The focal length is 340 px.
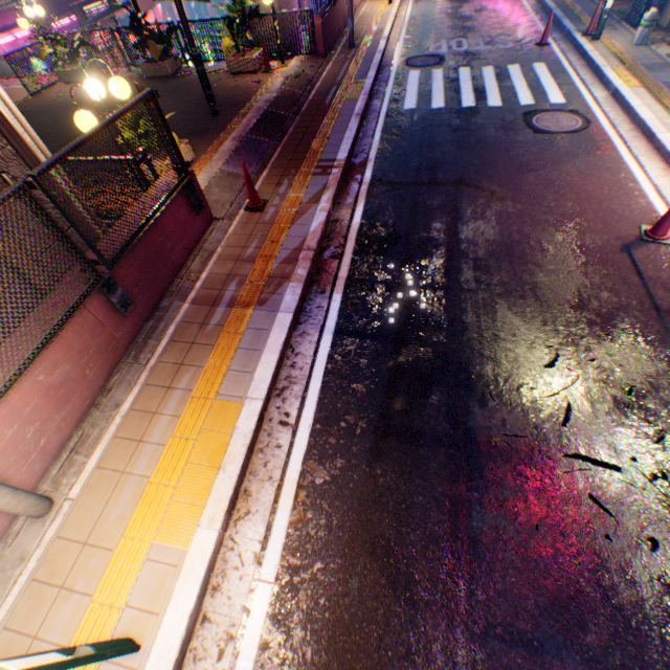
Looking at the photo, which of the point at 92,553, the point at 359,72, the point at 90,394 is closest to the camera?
the point at 92,553

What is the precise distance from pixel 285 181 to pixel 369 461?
19.5 feet

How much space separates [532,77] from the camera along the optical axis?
32.1ft

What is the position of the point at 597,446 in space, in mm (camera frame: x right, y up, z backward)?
(2757, -1172, -3521)

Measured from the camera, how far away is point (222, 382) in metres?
4.20

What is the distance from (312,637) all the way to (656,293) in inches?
232

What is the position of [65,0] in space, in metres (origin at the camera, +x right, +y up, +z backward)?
(-20.12, 24.96, -25.00)

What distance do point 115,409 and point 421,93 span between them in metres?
11.2

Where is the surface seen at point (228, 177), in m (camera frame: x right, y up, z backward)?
(-2.25, 3.34, -7.10)

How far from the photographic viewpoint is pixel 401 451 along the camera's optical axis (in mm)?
3684

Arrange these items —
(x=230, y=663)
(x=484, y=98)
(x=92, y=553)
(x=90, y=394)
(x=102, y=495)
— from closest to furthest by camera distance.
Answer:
1. (x=230, y=663)
2. (x=92, y=553)
3. (x=102, y=495)
4. (x=90, y=394)
5. (x=484, y=98)

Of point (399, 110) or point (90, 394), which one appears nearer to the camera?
point (90, 394)

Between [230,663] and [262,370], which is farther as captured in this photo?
[262,370]

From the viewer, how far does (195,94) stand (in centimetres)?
1060

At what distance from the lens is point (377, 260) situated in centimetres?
562

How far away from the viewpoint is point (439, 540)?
3.15 meters

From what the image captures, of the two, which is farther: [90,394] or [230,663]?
[90,394]

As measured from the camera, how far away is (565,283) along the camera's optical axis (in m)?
4.92

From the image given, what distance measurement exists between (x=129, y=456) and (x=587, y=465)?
488cm

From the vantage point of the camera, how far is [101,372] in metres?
4.21

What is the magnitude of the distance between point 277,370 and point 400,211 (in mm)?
3990

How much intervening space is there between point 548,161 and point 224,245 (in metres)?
6.77

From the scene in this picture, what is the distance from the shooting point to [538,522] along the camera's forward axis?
316 centimetres
